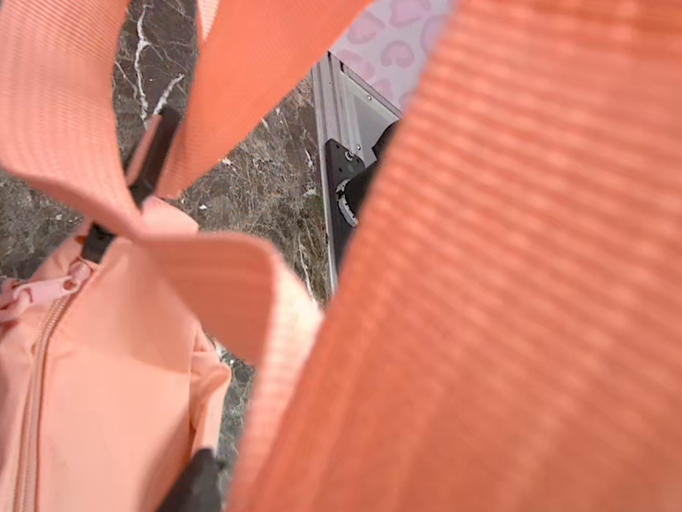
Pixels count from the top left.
Depth comparison of the surface at (302, 100) and the surface at (57, 234): the farther is the surface at (302, 100).
Looking at the surface at (300, 113) and the surface at (99, 387), the camera sits closer to the surface at (99, 387).
The vector from the surface at (433, 488) to the surface at (7, 309) has a length of 23.9 cm.
The distance between the lens and the surface at (7, 309) is 22.7 cm.
The distance between the lens and the surface at (239, 164) is 47.9 cm.
Measured from the camera, the surface at (433, 488) is 5.5 cm away.
